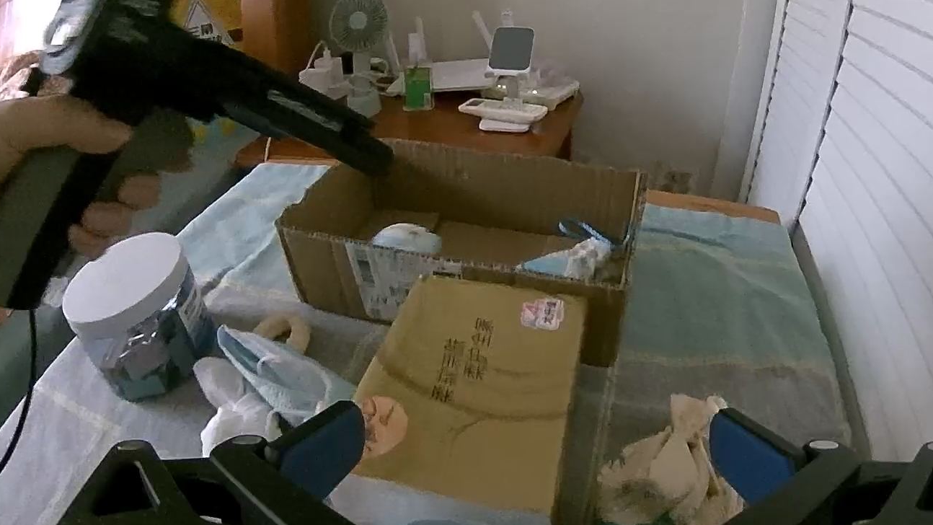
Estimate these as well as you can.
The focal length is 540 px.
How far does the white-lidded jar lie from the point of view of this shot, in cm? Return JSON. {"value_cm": 24.8}
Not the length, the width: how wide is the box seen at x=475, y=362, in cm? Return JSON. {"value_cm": 9.1}
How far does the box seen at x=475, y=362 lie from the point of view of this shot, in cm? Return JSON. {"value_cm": 23.7}
